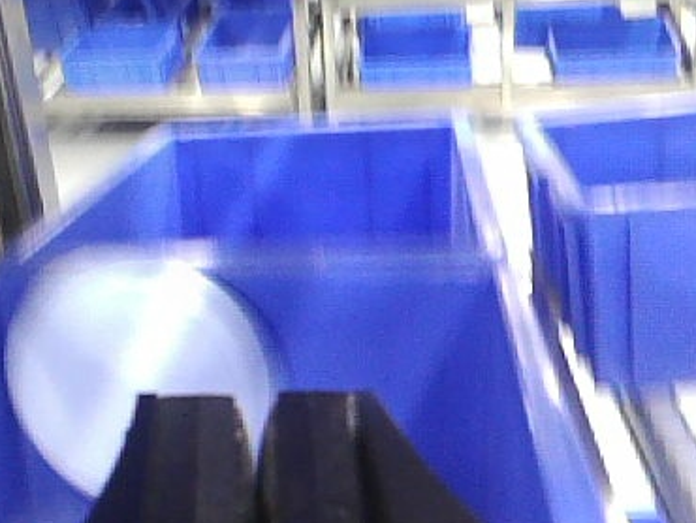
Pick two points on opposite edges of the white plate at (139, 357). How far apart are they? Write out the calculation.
True span ≈ 16.8 cm
Endpoints: (8, 394), (258, 325)
Span in the image = √((258 - 8)² + (394 - 325)²) = 259 px
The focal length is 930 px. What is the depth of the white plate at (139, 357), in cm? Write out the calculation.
Distance = focal length × true span / span in the image = 930 × 16.8 / 259 = 60.3 cm
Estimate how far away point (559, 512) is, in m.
0.332
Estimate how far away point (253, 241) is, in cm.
105.0
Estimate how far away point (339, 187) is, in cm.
102.2
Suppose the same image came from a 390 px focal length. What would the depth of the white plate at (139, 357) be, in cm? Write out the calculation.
Distance = focal length × true span / span in the image = 390 × 16.8 / 259 = 25.3 cm
